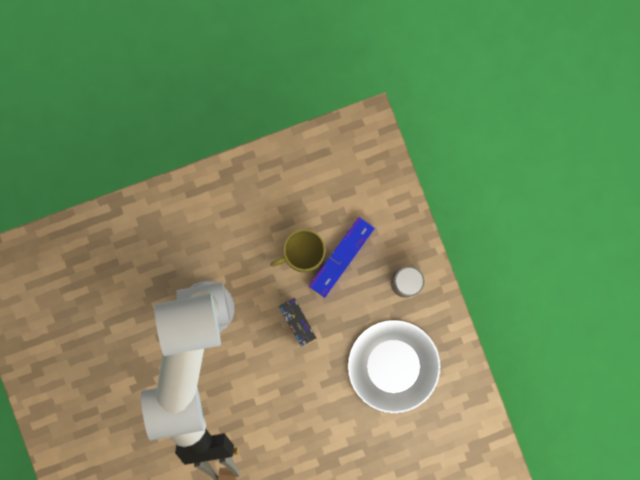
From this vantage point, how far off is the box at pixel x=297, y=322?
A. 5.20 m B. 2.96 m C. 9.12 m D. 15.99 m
B
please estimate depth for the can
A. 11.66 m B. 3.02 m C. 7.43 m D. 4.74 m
B
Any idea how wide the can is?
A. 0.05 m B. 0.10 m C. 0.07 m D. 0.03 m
C
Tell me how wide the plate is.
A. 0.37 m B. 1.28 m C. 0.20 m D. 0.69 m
C
